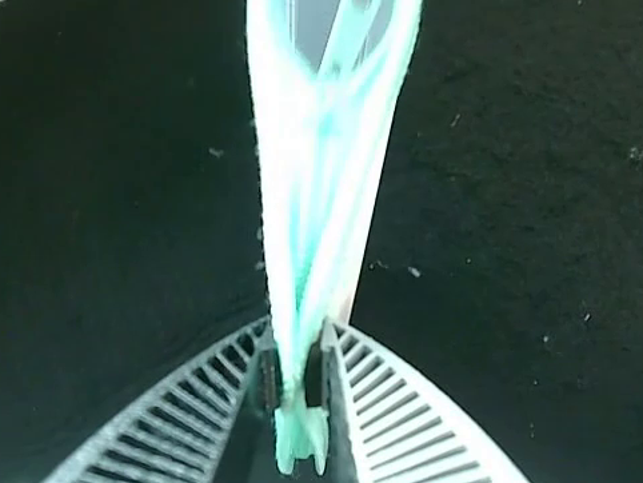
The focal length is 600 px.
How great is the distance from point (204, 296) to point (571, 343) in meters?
0.197

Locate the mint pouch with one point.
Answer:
[323,192]

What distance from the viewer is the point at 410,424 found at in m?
0.099

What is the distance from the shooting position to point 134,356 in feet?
1.155

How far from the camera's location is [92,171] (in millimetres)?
390

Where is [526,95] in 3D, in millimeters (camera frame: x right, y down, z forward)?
(108, -77, 315)

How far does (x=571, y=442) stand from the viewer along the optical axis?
27.8 cm

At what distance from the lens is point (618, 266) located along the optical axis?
286 millimetres

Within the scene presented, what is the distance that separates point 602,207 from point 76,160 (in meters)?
0.316

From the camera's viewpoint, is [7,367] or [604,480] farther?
[7,367]

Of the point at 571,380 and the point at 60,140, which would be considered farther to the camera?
the point at 60,140

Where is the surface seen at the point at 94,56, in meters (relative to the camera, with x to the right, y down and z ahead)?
(-0.152, -0.123, 0.409)

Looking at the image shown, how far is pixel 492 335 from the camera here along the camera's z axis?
0.975ft

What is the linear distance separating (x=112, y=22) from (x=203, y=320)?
0.216 m

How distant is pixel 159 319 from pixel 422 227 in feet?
0.524

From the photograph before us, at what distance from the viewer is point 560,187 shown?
0.986 feet

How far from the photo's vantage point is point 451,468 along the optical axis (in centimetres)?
8.8
